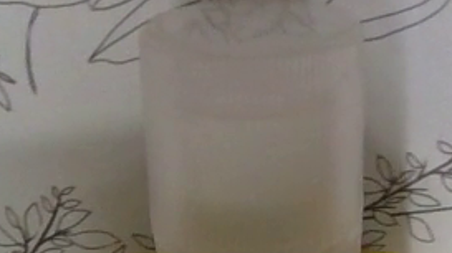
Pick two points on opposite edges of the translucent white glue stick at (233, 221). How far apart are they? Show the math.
Real size ≈ 2.4 cm
Edges: (151, 221), (361, 221)
Apparent size = 361 − 151 = 210 px
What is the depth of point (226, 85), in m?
0.065
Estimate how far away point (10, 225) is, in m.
0.096
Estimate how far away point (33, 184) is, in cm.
9.4
